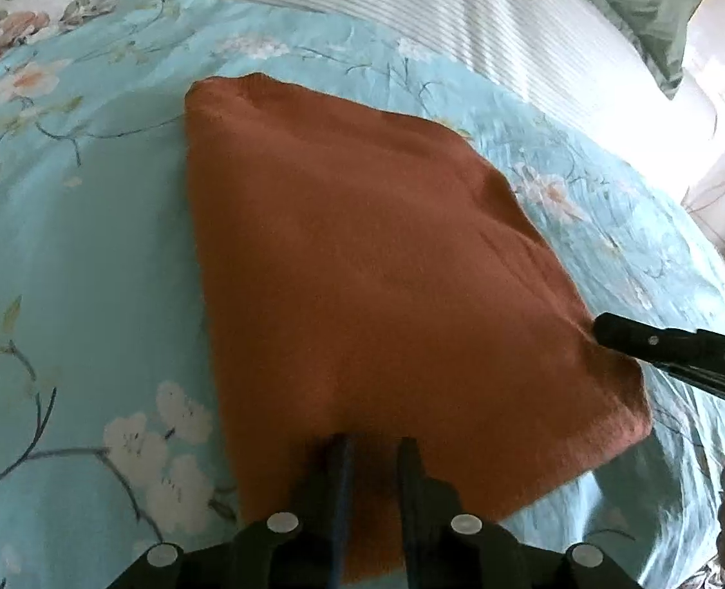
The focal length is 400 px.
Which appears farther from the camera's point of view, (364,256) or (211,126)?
(211,126)

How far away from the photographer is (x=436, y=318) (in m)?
0.17

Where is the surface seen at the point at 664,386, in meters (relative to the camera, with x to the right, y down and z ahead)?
(0.249, 0.067, 0.252)

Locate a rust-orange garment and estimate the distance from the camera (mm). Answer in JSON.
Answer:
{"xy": [374, 298], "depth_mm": 161}

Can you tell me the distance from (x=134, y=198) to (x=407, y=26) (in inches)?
20.23

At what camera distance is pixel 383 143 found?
264mm

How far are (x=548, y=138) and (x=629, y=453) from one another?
48.4 cm

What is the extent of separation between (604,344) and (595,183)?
410mm

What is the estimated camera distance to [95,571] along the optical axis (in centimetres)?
8.6

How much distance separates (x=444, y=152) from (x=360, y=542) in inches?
10.36

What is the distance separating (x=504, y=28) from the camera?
51.5cm

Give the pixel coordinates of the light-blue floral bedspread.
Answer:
[27, 272]

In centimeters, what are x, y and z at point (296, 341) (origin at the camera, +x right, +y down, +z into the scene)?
(-2.3, 1.6, 13.4)

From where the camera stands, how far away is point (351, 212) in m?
0.19

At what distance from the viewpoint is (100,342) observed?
14.2cm

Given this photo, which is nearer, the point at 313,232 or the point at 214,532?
the point at 214,532

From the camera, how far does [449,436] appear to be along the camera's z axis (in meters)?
0.14

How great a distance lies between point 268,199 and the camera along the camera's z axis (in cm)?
17.3

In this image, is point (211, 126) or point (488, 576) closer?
point (488, 576)
